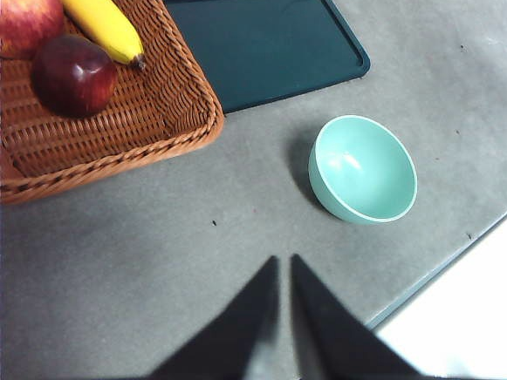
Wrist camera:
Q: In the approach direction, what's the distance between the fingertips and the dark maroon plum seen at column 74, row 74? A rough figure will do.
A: 8 in ahead.
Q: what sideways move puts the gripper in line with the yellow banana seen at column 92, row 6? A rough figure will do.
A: 7 in left, roughly.
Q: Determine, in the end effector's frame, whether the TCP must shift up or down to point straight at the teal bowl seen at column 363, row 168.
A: Move the gripper down.
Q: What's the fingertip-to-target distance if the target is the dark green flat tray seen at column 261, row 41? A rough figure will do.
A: Close to 16 in.
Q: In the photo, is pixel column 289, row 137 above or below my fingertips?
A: Pixel column 289, row 137 appears above the fingertips in the photo.
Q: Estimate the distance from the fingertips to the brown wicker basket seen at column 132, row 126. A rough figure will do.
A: I estimate 11 in.
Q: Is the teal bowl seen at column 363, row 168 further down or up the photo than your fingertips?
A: The teal bowl seen at column 363, row 168 is further up in the photo.
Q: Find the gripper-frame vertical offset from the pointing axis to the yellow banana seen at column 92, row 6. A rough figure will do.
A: 3 in up.
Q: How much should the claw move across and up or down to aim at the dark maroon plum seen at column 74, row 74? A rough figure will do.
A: I'd say 6 in left and 1 in up.
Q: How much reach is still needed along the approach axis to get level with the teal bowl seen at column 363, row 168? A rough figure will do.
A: The teal bowl seen at column 363, row 168 is 13 in ahead.
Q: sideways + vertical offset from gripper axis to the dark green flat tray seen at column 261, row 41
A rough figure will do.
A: Shift 1 in left and 2 in up.
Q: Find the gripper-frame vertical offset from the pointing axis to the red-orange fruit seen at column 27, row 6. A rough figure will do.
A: The red-orange fruit seen at column 27, row 6 is 3 in up.
